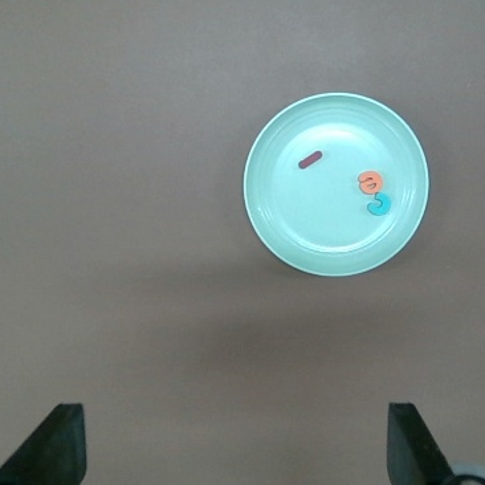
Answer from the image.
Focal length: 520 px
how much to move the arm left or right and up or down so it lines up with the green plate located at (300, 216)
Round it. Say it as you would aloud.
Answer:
Four centimetres to the right, three centimetres up
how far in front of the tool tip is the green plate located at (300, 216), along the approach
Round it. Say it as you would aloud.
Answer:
Forty-one centimetres
